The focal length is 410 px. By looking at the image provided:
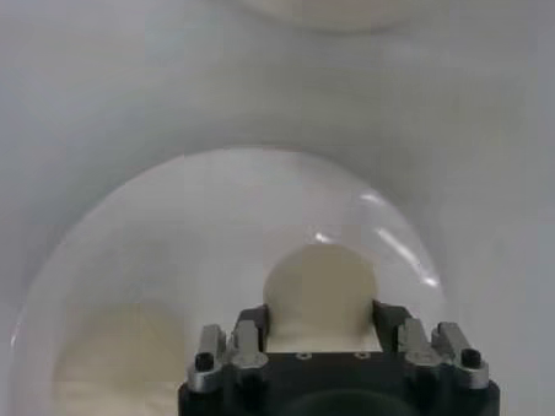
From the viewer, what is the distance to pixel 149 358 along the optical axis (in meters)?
0.28

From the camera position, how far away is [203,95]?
0.30m

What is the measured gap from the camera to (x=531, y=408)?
1.185 ft

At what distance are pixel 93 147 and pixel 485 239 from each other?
1.077ft

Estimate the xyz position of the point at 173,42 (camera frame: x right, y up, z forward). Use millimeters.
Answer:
(-74, 120, 302)

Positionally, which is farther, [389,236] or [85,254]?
[389,236]

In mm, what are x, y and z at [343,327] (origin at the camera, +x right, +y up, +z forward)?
(38, -69, 230)

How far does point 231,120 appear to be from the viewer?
0.31 m

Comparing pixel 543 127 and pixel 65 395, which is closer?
pixel 65 395

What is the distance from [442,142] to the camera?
0.34 m

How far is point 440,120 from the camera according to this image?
344mm

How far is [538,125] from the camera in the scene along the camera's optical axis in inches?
14.34

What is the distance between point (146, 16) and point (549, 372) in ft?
1.53

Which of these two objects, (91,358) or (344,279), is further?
(91,358)

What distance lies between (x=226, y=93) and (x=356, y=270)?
6.53 inches

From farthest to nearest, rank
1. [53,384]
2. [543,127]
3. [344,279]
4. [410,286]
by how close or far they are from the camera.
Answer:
[543,127], [410,286], [53,384], [344,279]

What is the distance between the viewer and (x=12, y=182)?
0.28 meters

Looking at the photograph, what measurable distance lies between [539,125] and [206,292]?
0.34 meters

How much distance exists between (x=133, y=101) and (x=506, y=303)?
0.36 meters

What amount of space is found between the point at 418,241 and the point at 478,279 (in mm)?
88

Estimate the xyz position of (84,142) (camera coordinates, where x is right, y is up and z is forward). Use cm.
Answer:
(-13.3, 4.5, 28.9)

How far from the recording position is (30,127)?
28.3 cm

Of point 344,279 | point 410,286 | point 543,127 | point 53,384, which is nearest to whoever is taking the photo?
point 344,279
